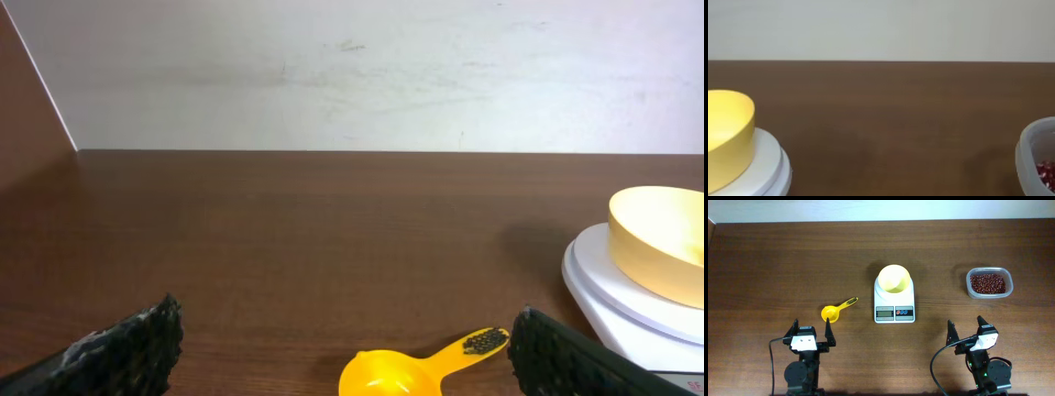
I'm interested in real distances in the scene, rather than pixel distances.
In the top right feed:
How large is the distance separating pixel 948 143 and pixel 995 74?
0.19 m

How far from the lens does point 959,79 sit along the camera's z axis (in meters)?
0.56

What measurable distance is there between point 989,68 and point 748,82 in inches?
14.46

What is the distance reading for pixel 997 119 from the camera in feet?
1.51

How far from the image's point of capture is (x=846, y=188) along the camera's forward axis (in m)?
0.37

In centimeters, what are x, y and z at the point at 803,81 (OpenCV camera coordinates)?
(-11.8, -2.5, 59.1)

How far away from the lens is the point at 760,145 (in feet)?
1.22

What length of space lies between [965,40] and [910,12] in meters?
0.09

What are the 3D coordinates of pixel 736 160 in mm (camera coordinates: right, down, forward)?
(-119, 51, 320)

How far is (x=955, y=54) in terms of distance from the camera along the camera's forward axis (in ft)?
2.01

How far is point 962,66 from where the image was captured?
596 millimetres

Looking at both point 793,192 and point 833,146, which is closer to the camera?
point 793,192

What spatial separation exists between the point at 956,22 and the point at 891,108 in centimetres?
18.5

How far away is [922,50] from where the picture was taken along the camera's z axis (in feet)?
2.03

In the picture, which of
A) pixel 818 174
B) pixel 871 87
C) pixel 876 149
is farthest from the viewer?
pixel 871 87

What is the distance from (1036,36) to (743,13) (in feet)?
1.52

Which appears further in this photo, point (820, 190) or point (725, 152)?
point (820, 190)

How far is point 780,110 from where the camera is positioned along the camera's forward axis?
1.702 ft

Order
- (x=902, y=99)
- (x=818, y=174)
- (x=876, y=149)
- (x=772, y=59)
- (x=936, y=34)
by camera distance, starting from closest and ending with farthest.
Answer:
(x=818, y=174) < (x=876, y=149) < (x=902, y=99) < (x=936, y=34) < (x=772, y=59)

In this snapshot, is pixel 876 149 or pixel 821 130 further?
pixel 821 130

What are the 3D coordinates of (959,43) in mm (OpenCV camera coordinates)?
(120, -83, 603)

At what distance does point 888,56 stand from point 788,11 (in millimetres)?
174

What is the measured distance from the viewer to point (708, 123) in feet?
1.25
